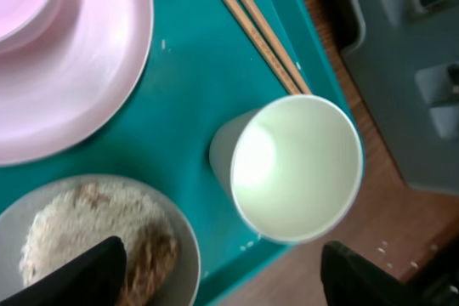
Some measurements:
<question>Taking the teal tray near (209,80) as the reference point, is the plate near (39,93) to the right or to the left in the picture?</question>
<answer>left</answer>
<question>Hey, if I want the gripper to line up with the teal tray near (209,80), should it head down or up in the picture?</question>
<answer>up</answer>
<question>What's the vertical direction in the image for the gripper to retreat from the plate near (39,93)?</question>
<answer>down</answer>
